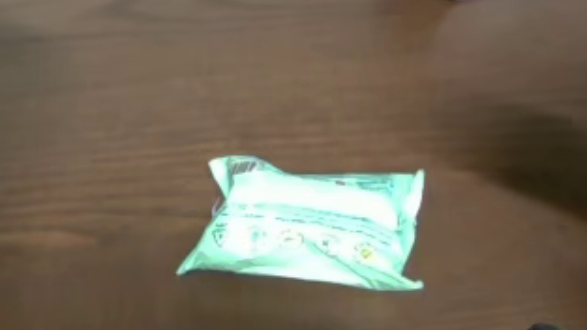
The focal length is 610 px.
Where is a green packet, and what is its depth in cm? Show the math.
Pixel: (314, 227)
Opposite edges: (215, 215), (415, 231)
Apparent size = √((415 − 215)² + (231 − 215)²) = 201 px
Actual size ≈ 10.8 cm
Depth = focal length × actual size / apparent size = 610 × 10.8 / 201 = 32.8 cm
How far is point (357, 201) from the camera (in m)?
0.330
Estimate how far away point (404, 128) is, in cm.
39.3
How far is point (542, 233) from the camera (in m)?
0.329
